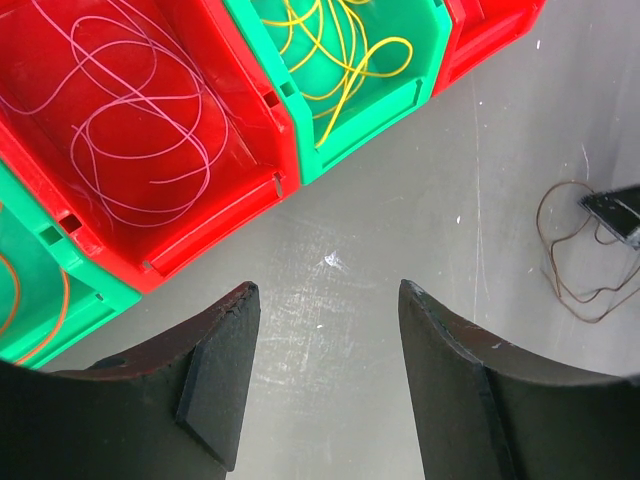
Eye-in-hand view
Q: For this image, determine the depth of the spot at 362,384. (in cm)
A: 34.0 cm
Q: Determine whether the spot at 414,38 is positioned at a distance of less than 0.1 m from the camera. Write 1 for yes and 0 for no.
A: 0
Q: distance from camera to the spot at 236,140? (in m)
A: 0.268 m
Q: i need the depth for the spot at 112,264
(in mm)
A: 191 mm
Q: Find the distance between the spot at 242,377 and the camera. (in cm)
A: 12.1 cm
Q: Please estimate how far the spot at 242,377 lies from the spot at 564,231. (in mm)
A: 411 mm
